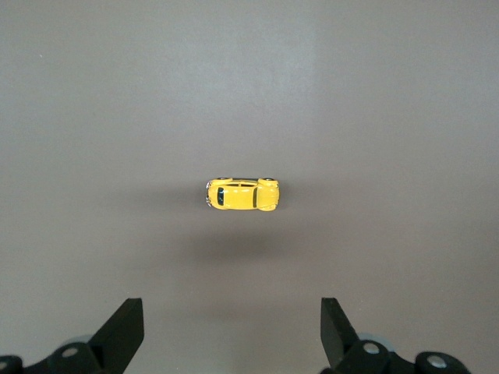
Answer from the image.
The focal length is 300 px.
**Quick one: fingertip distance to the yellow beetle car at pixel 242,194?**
Roughly 274 millimeters

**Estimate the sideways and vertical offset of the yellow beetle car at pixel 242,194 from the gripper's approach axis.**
Left by 4 millimeters, then up by 33 millimeters

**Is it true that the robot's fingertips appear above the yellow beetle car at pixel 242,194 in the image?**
No

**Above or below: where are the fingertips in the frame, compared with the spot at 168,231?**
Below

